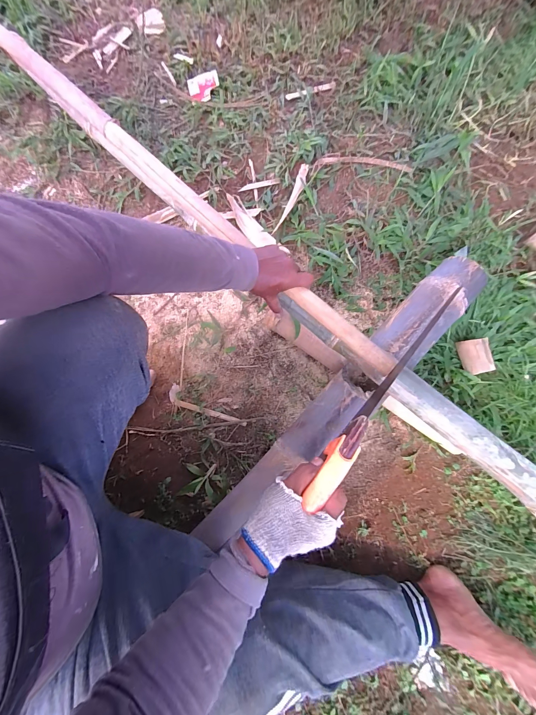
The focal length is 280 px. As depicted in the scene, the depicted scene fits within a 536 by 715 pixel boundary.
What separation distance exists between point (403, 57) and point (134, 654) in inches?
56.74

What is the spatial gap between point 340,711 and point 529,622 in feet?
1.276

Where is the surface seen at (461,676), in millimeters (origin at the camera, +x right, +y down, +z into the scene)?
(350, 575, 510)

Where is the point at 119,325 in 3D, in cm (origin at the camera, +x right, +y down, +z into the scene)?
(-15.7, -3.3, 29.7)

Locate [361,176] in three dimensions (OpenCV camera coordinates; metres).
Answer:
(0.254, -0.495, 0.771)

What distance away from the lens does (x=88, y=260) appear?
257 millimetres

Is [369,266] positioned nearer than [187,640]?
No

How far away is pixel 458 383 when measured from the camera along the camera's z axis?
0.623 m

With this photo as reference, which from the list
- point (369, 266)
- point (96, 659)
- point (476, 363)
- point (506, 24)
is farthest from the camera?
point (506, 24)

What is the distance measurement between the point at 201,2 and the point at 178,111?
1.546ft

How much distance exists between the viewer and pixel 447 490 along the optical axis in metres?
0.595

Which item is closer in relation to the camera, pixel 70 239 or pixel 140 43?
pixel 70 239

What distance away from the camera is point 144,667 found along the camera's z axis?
0.868 feet

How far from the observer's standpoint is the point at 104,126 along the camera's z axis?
59.6 centimetres

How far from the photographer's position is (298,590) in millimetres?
461

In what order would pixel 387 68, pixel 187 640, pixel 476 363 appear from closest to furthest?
pixel 187 640 < pixel 476 363 < pixel 387 68

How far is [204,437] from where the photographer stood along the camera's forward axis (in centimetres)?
61.2

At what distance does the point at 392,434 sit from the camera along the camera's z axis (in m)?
0.625

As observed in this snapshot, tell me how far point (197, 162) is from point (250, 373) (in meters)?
0.602

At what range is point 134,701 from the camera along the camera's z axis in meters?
0.244

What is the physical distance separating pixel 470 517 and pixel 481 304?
0.470 metres

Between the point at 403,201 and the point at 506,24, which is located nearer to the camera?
the point at 403,201

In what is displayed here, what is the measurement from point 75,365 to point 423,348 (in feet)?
1.735
